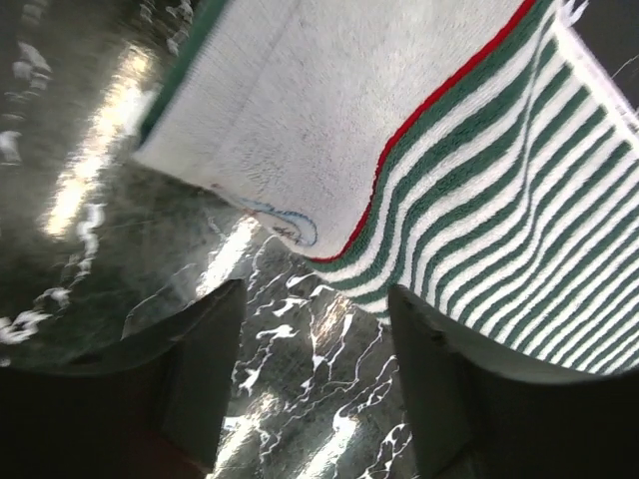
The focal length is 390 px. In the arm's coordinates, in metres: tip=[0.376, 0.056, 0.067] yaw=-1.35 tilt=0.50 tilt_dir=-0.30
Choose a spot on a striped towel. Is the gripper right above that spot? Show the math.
Striped towel: at (495, 205)
Going straight down, the gripper lands at: (294, 248)
Gap right in the picture ≈ 0.111 m
Gap up in the picture ≈ 0.012 m
Picture right, in the arm's axes = (cos(yaw), sin(yaw)) = (cos(-1.35), sin(-1.35)) = (0.219, -0.976)
Picture up, in the arm's axes = (-sin(yaw), cos(yaw)) = (0.976, 0.219)
Move = gap right · picture right + gap up · picture up = 0.111 · (0.219, -0.976) + 0.012 · (0.976, 0.219) = (0.036, -0.106) m
Target = tip + move = (0.376, 0.056) + (0.036, -0.106) = (0.412, -0.050) m
Distance to move = √(0.036² + (-0.106)²) = 0.112 m
Lined up (within 0.02 m)? 0.112 ≥ 0.02, so no
